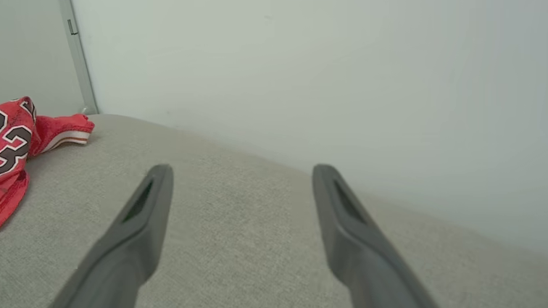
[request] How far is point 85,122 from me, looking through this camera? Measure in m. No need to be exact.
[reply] roughly 0.49 m
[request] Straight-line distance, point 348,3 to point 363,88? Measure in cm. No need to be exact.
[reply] roughly 12 cm
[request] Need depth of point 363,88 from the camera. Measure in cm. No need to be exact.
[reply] roughly 54 cm
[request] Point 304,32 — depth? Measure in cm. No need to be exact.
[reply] roughly 55 cm
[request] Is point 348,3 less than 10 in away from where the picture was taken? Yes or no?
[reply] no
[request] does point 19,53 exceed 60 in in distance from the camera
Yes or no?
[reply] no
